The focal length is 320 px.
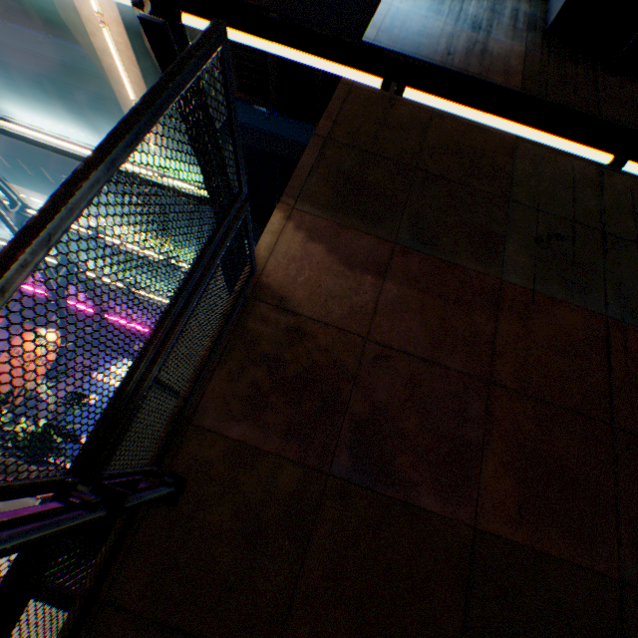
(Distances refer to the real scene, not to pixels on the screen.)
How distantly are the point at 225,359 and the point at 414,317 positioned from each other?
2.31m

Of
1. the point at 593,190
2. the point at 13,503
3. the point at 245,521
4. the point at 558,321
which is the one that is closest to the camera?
the point at 245,521

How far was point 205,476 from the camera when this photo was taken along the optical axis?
120 inches

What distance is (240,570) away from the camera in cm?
281

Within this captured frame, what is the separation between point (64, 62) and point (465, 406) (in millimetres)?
23766

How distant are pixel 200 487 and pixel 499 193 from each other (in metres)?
5.67

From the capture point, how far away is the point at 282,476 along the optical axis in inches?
123

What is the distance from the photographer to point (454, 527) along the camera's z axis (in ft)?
10.3

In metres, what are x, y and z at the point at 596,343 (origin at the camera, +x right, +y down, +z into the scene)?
(3.60, 0.32, 4.13)

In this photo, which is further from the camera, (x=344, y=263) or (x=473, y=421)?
(x=344, y=263)

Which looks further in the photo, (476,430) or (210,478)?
(476,430)

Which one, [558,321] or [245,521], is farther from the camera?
[558,321]

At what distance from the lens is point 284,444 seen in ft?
10.7

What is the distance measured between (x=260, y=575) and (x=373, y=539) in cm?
106

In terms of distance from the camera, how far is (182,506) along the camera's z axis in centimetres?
294

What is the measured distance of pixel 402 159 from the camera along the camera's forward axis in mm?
5043

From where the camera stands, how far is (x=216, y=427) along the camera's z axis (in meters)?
3.24

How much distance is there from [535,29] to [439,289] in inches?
297

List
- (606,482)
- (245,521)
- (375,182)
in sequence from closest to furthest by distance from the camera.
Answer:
(245,521) → (606,482) → (375,182)

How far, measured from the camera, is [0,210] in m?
9.03

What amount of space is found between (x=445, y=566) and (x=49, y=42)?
26.4m

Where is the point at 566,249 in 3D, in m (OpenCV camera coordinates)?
(3.65, -1.02, 4.70)

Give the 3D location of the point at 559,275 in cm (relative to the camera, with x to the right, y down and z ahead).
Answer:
(339, -61, 450)
